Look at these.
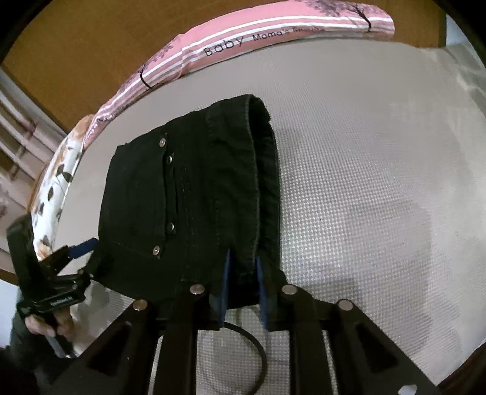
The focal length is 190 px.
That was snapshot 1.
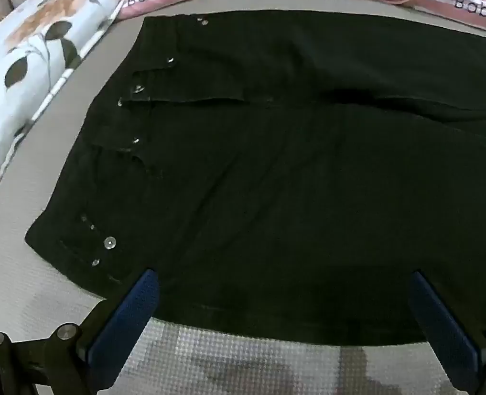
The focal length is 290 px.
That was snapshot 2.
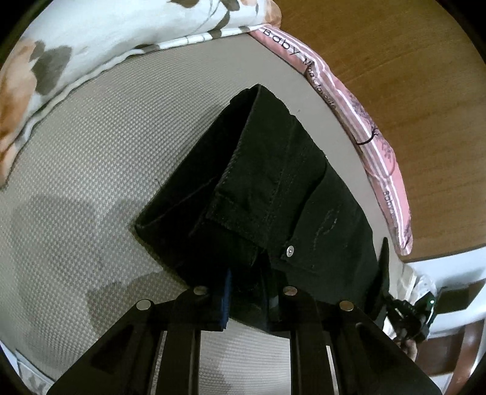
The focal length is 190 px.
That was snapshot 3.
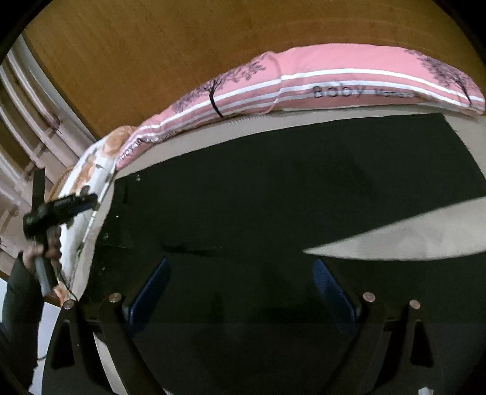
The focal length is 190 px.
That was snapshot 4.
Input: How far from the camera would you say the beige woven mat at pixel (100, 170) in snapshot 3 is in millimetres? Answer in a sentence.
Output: From where the picture was taken, the beige woven mat at pixel (100, 170) in snapshot 3 is about 92 mm away.
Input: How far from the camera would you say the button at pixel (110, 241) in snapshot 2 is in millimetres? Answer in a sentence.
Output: The button at pixel (110, 241) in snapshot 2 is at a depth of 200 mm.
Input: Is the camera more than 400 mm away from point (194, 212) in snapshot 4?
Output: No.
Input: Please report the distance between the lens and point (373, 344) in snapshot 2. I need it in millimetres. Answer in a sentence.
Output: Seen from the camera, point (373, 344) in snapshot 2 lies at a depth of 151 mm.
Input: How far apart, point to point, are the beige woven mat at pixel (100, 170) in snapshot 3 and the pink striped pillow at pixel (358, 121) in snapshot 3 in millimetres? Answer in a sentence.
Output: The straight-line distance between the beige woven mat at pixel (100, 170) in snapshot 3 and the pink striped pillow at pixel (358, 121) in snapshot 3 is 507 mm.
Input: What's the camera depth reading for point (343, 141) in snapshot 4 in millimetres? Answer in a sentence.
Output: The distance from the camera to point (343, 141) in snapshot 4 is 232 mm.
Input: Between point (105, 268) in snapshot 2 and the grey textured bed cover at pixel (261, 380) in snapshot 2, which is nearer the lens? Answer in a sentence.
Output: Of the grey textured bed cover at pixel (261, 380) in snapshot 2 and point (105, 268) in snapshot 2, the camera is closer to the grey textured bed cover at pixel (261, 380) in snapshot 2.
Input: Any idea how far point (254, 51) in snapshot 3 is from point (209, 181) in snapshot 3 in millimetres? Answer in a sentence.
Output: From point (254, 51) in snapshot 3 to point (209, 181) in snapshot 3 it is 288 mm.
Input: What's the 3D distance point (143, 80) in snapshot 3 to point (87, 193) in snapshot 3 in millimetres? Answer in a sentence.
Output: As the crow flies, point (143, 80) in snapshot 3 to point (87, 193) in snapshot 3 is 109 mm.
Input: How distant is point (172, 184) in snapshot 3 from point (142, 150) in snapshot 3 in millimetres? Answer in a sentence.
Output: The real-world distance between point (142, 150) in snapshot 3 and point (172, 184) in snapshot 3 is approximately 33 mm.
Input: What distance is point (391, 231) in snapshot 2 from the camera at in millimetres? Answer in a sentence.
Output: In camera coordinates, point (391, 231) in snapshot 2 has a depth of 185 mm.
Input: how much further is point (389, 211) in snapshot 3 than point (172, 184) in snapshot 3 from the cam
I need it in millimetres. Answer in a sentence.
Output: Point (389, 211) in snapshot 3 sits deeper in the scene than point (172, 184) in snapshot 3, by 393 mm.
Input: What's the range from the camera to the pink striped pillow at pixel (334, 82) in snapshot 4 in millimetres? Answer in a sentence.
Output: By my estimate, the pink striped pillow at pixel (334, 82) in snapshot 4 is 233 mm from the camera.
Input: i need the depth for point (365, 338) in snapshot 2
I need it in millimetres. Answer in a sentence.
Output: From where the picture was taken, point (365, 338) in snapshot 2 is about 153 mm away.
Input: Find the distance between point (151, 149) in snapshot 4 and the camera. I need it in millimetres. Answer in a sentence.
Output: The distance from the camera to point (151, 149) in snapshot 4 comes out to 459 mm.
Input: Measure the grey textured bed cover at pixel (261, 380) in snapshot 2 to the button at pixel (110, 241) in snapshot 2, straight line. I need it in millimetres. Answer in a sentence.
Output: From the grey textured bed cover at pixel (261, 380) in snapshot 2 to the button at pixel (110, 241) in snapshot 2 it is 138 mm.
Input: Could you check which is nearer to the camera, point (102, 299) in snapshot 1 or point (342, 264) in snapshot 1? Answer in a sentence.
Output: When point (102, 299) in snapshot 1 and point (342, 264) in snapshot 1 are compared by distance to the camera, the closer is point (342, 264) in snapshot 1.
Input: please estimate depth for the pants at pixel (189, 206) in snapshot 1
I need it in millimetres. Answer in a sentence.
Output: The photo places the pants at pixel (189, 206) in snapshot 1 at a depth of 146 mm.
